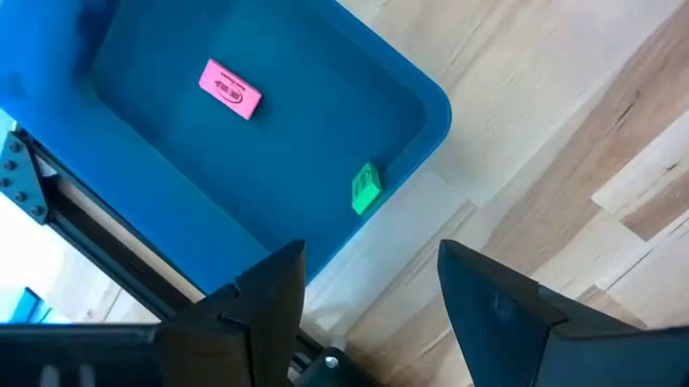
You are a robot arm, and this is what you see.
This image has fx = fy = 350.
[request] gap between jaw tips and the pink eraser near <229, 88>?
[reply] 19.3 cm
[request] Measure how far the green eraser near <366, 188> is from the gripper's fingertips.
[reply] 10.1 cm
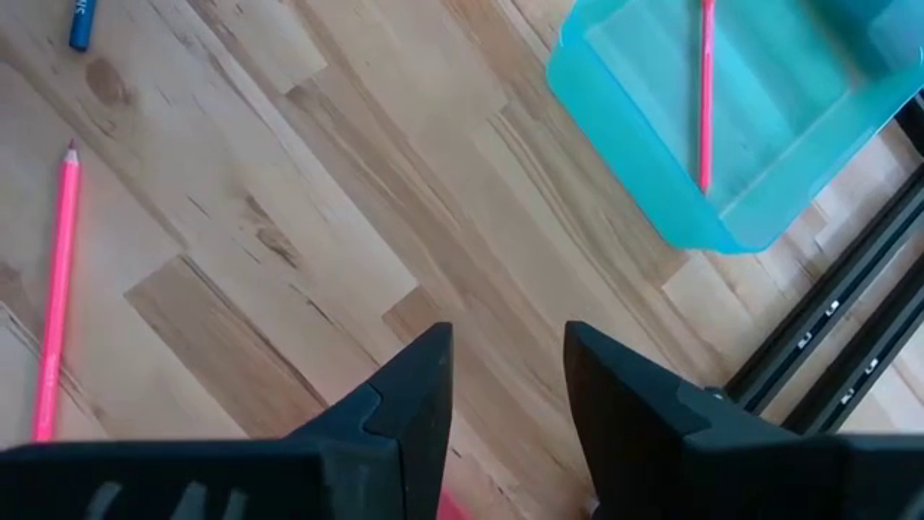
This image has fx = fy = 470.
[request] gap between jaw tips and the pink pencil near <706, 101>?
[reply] 33.4 cm
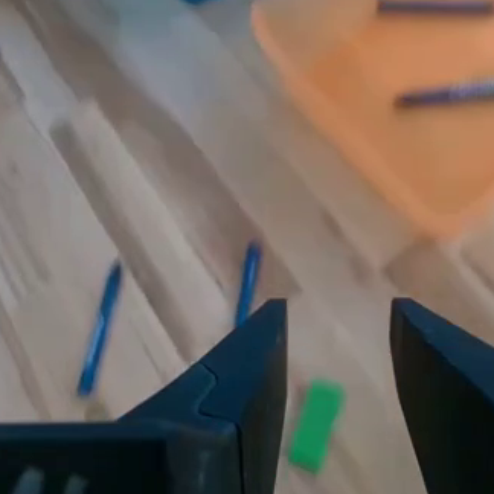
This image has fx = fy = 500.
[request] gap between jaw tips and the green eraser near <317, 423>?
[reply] 19.5 cm
